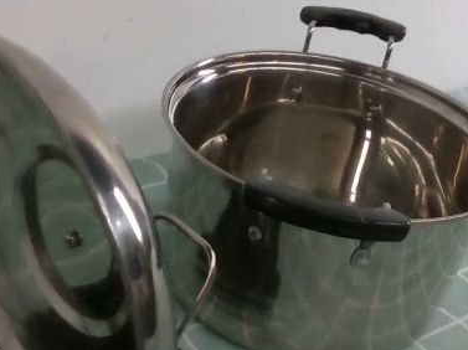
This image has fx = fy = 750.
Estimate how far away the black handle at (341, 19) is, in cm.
52.1
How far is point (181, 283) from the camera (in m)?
0.534
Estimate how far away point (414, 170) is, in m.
0.557
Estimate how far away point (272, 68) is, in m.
0.564
